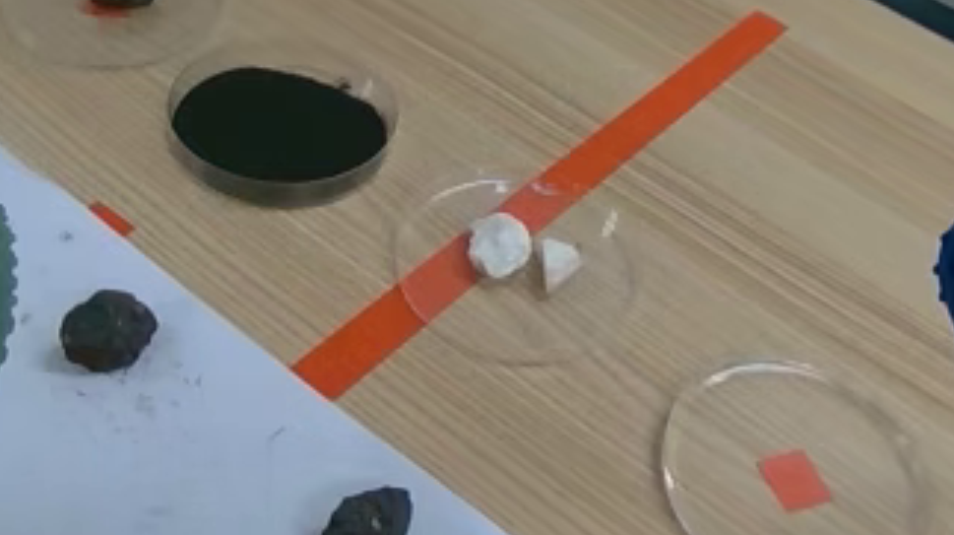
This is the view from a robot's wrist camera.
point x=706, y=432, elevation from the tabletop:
0 mm
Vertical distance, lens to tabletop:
319 mm
